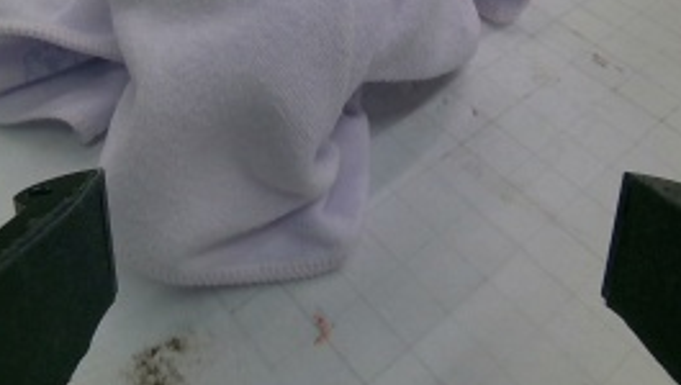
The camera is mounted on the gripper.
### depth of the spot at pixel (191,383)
18.1 centimeters

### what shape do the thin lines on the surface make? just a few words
a grid of squares

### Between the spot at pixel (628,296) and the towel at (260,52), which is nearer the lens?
the spot at pixel (628,296)

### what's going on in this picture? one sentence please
a rumpled pale lavender cloth lies on a whitish surface with faint lines and a few dirty marks, with two dark gripper fingers at the sides.

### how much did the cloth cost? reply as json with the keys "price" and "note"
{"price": null, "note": "can't tell the price from a photo"}

